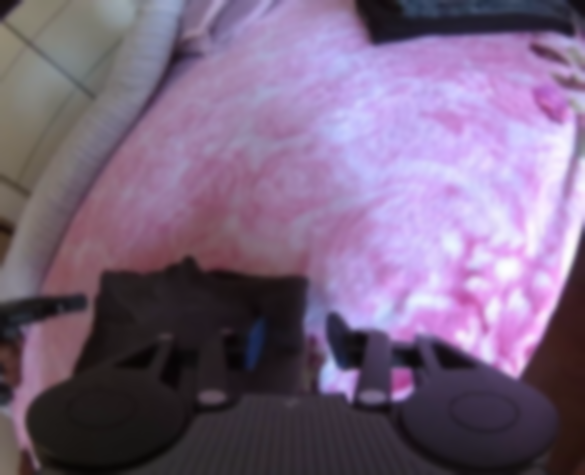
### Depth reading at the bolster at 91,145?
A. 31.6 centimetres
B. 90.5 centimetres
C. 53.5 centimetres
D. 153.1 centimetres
C

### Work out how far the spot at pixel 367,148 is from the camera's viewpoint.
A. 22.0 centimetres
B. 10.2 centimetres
A

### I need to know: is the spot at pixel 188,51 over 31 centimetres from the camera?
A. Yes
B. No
A

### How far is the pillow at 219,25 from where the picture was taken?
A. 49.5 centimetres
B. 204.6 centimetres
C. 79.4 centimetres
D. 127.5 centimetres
A

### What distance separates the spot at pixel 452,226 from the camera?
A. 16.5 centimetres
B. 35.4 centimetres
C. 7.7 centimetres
A

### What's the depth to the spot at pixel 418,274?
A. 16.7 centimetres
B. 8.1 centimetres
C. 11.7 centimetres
A

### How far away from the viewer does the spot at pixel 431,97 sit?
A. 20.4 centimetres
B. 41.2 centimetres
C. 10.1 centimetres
A

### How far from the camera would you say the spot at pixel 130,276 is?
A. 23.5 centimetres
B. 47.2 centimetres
A

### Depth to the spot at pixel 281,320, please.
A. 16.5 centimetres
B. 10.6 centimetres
A

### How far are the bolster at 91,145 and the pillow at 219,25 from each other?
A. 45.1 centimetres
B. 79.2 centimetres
A

